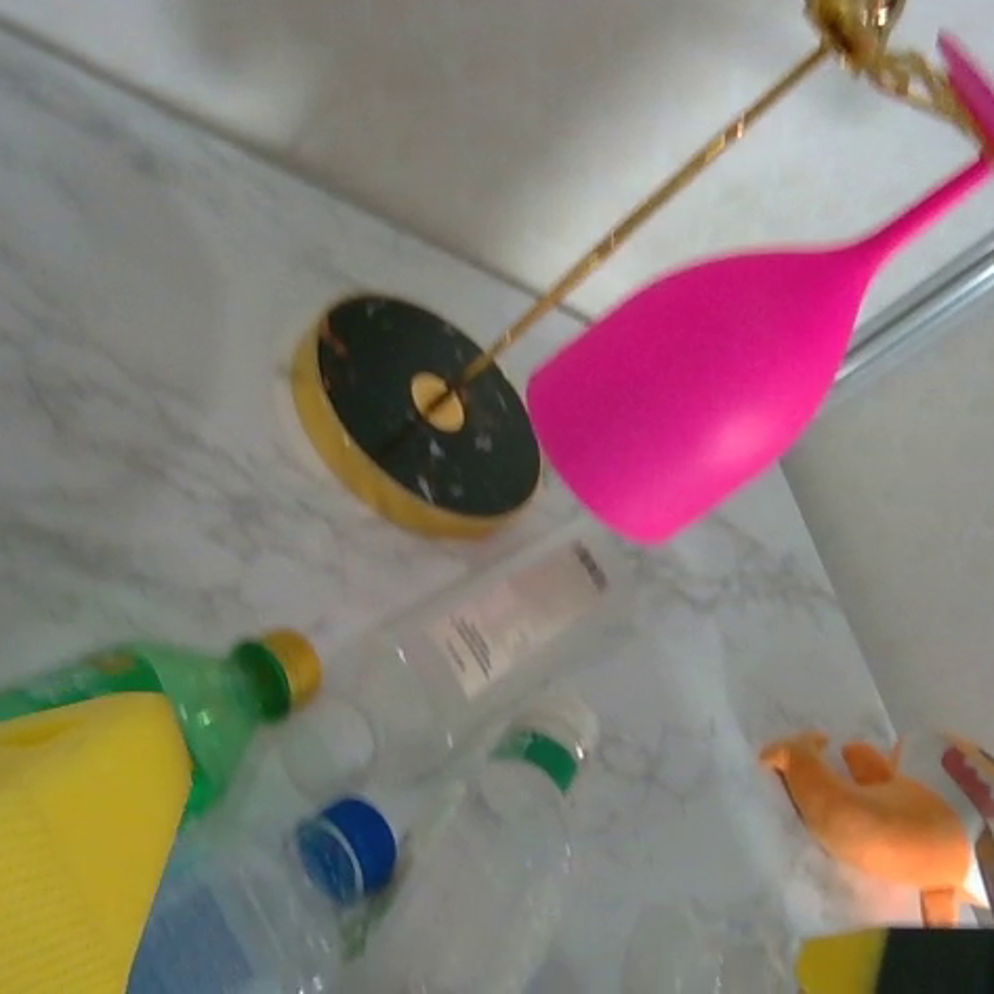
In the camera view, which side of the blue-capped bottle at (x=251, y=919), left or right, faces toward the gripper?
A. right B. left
A.
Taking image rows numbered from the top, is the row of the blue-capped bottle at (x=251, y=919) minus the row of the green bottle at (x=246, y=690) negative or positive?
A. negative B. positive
B.
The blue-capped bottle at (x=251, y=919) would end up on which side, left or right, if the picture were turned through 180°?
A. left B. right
B.
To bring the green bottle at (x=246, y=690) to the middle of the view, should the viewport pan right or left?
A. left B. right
A.
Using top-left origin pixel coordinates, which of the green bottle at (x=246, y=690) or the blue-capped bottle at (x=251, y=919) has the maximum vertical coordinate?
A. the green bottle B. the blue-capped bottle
B.
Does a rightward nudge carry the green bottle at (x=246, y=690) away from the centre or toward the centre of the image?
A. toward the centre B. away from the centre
A.
